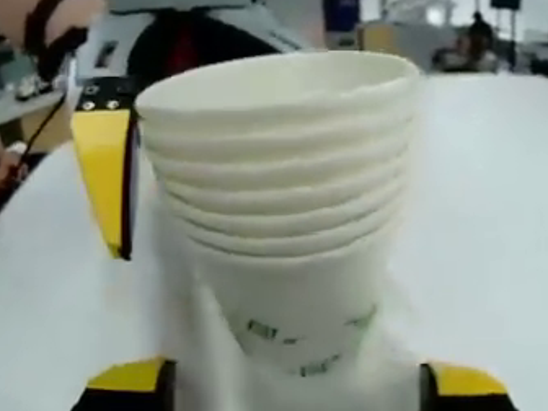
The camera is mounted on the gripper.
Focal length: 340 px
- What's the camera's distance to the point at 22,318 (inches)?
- about 6.6 inches
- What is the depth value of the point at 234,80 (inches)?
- about 4.1 inches
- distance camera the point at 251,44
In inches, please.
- about 6.5 inches
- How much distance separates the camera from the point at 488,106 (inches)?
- about 17.5 inches
